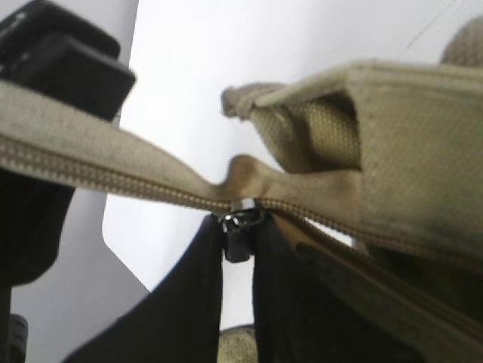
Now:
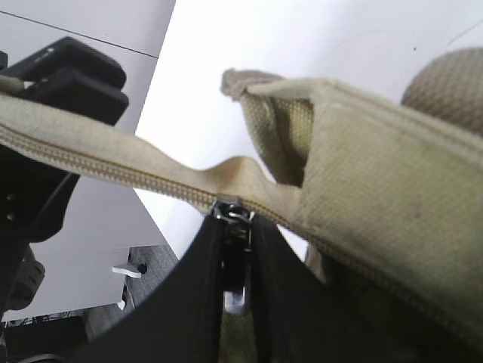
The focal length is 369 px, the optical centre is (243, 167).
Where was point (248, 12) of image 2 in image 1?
[206, 44]
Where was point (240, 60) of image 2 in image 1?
[206, 92]
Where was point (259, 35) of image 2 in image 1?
[221, 65]
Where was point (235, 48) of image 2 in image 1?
[198, 81]
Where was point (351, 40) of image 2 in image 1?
[316, 53]
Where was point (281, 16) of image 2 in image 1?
[241, 42]
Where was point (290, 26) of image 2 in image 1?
[252, 50]
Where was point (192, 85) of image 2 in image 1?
[159, 125]
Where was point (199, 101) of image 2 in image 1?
[170, 140]
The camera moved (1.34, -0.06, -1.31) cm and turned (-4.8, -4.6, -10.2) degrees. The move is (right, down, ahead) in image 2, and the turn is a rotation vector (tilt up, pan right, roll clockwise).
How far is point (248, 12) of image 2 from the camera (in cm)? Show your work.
Match in image 1: (206, 44)
Lens distortion: small
With the camera's turn undone = (206, 44) rotated by (4.8, 4.6, 10.2) degrees = (261, 7)
Parallax in x = 261 - 248 = 13 px
Pixels from centre = 261 - 243 = 18 px
Depth = (focal length * move right - pixels from centre * move ahead) / parallax = (369 * 1.34 - 18 * (-1.31)) / 13 = (494.46 - (-23.58)) / 13 = 518.04 / 13 = 39.8 cm
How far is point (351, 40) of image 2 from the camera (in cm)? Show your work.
Match in image 1: (316, 53)
Lens distortion: small
With the camera's turn undone = (316, 53) rotated by (4.8, 4.6, 10.2) degrees = (373, 34)
Parallax in x = 373 - 351 = 22 px
Pixels from centre = 373 - 243 = 130 px
Depth = (focal length * move right - pixels from centre * move ahead) / parallax = (369 * 1.34 - 130 * (-1.31)) / 22 = (494.46 - (-170.3)) / 22 = 664.76 / 22 = 30.2 cm
